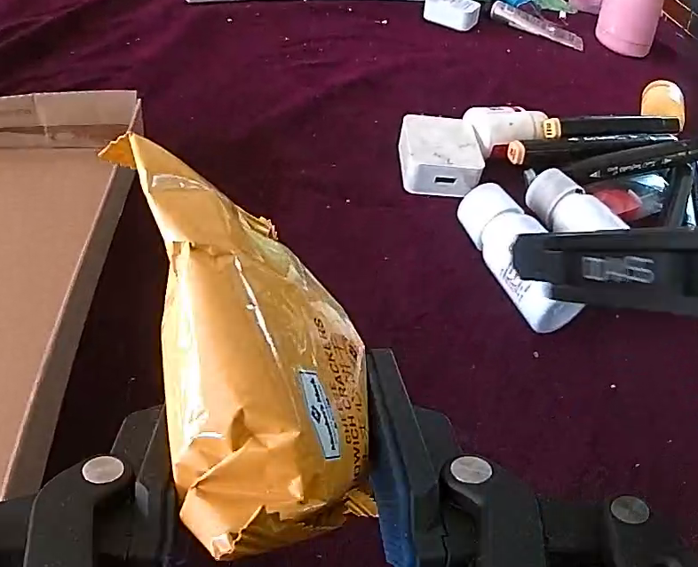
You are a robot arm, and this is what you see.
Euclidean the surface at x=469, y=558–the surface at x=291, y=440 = 3 centimeters
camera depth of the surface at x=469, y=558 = 7 centimeters
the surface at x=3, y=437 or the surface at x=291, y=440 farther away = The surface at x=3, y=437
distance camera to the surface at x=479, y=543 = 7 centimeters
